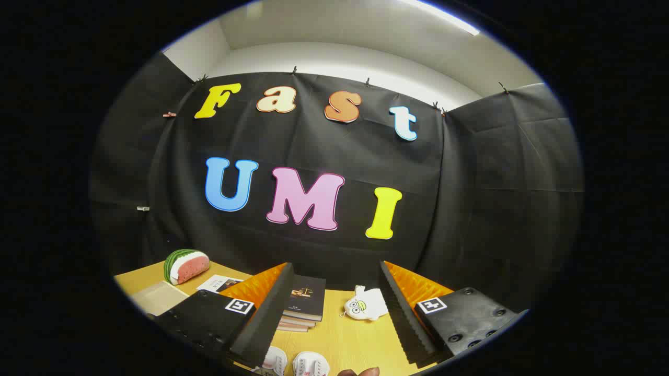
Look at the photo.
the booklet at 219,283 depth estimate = 45 cm.
